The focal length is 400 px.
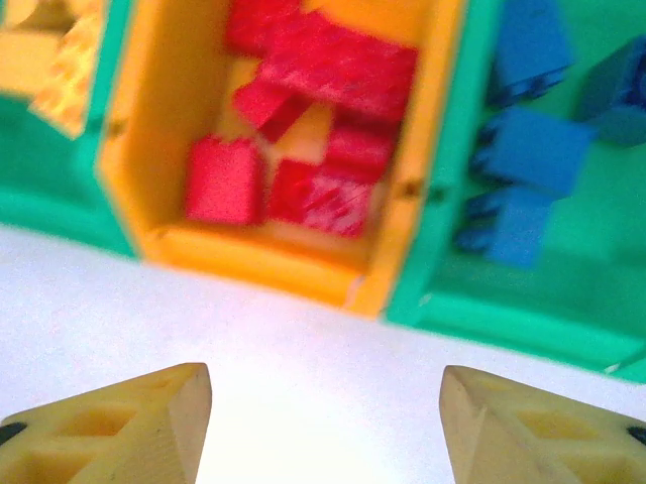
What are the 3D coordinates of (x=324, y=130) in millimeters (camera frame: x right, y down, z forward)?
(2, -60, 215)

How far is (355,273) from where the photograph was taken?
17.3 cm

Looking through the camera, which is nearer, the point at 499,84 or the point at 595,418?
the point at 595,418

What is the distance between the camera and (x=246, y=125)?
0.720ft

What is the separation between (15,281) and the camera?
0.791 ft

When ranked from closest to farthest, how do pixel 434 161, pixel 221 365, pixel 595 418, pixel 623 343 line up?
pixel 595 418 → pixel 434 161 → pixel 623 343 → pixel 221 365

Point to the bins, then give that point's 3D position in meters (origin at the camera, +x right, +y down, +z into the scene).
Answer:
(293, 271), at (-0.013, 0.013, 0.179)

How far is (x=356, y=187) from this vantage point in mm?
194

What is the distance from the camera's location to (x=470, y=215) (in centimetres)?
19.5

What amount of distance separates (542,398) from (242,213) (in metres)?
0.15

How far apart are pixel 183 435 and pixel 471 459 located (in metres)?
0.06

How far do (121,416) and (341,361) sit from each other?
159mm

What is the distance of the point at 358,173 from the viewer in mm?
194

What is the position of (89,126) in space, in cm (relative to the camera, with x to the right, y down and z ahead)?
(-8.9, -4.5, 15.1)

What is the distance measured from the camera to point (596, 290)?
202mm

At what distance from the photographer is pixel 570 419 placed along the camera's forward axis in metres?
0.07

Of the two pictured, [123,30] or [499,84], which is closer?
[123,30]

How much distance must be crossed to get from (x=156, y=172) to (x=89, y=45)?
0.08m
